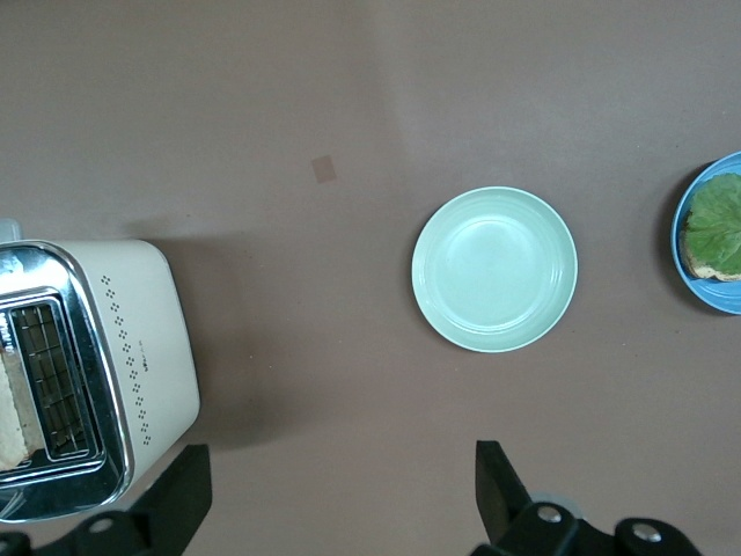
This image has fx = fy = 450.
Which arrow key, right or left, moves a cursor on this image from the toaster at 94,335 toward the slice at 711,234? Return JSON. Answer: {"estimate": "right"}
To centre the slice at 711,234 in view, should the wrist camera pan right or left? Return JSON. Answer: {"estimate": "right"}
